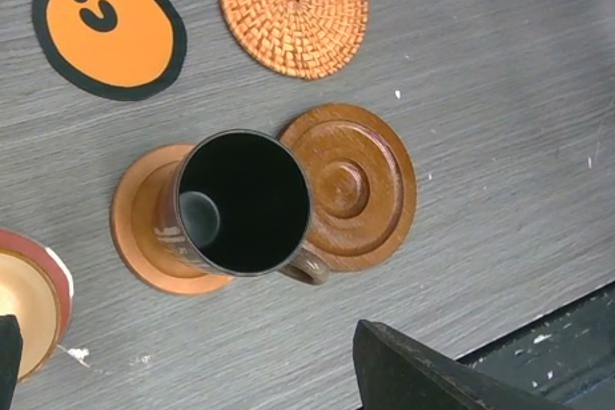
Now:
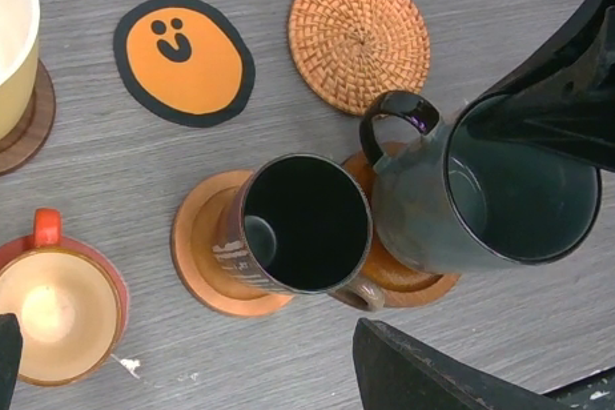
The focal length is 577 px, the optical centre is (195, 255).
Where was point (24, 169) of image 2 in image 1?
out of view
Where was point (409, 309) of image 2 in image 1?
[357, 272]
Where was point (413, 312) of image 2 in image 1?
[362, 274]
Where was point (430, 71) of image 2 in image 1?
[368, 25]
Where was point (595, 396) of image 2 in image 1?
[538, 339]
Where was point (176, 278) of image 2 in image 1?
[119, 262]
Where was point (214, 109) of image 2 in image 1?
[146, 81]
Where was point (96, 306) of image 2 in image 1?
[34, 303]
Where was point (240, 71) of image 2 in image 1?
[170, 37]
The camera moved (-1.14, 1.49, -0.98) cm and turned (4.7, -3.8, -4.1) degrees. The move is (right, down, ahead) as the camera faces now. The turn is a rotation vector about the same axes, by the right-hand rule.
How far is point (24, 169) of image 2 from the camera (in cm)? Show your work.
Match in image 1: out of view, so can't triangulate
Estimated depth ≈ 32.7 cm
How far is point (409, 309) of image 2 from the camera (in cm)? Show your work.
Match in image 1: (357, 272)
Lens distortion: small
With the camera's turn undone = (357, 272) rotated by (-4.7, 3.8, 4.1) degrees = (397, 334)
Disparity in y = 334 - 309 = 25 px
Pixels from centre = 334 - 255 = 79 px
Depth = (focal length · move down - pixels from centre · move ahead) / disparity = (577 · 1.49 - 79 · (-0.98)) / 25 = (859.73 - (-77.42)) / 25 = 937.15 / 25 = 37.5 cm
